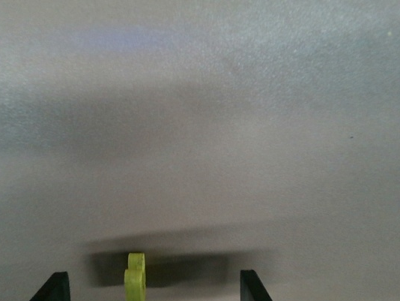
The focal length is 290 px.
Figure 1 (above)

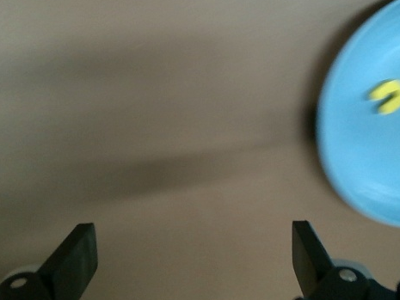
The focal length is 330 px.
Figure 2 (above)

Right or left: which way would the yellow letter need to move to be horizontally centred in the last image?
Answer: left
